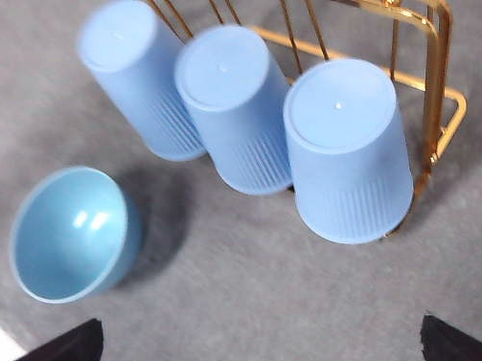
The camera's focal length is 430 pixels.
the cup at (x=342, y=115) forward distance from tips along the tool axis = 115 mm
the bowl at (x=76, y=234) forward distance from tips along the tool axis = 282 mm
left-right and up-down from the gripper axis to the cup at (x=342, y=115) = 39 mm right / 47 mm up
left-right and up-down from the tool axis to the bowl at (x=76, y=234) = 178 mm left / 83 mm down
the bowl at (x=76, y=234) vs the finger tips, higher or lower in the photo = higher
